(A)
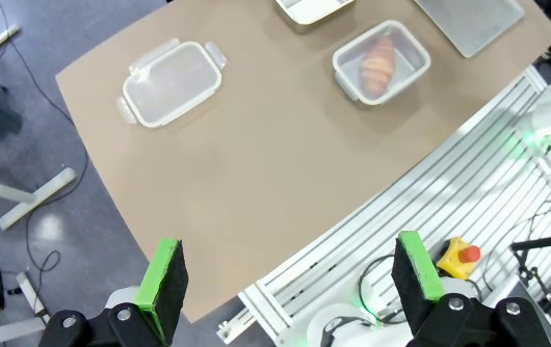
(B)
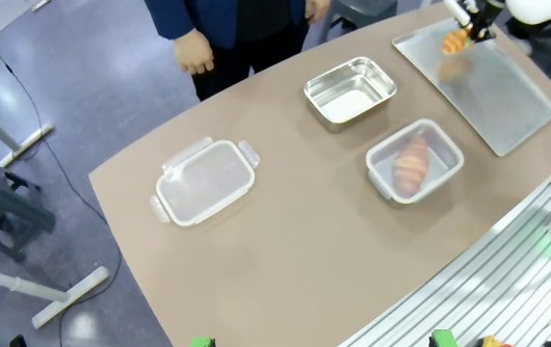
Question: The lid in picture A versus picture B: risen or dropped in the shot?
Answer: risen

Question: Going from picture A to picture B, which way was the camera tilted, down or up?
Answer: up

